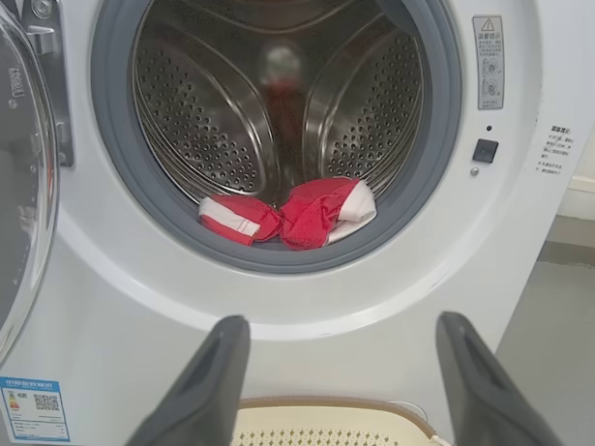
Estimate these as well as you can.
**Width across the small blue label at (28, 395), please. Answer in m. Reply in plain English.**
The small blue label at (28, 395) is approximately 0.072 metres in width.

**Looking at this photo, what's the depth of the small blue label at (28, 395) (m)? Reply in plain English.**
The z-distance from the camera to the small blue label at (28, 395) is 0.562 metres.

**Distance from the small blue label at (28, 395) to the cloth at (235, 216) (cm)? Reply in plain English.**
The distance from the cloth at (235, 216) to the small blue label at (28, 395) is 33.7 centimetres.

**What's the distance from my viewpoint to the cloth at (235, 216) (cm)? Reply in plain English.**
The cloth at (235, 216) lies at roughly 52.5 centimetres from the camera.

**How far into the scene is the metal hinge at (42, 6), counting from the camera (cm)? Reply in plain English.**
The camera sees the metal hinge at (42, 6) at a depth of 37.2 centimetres.

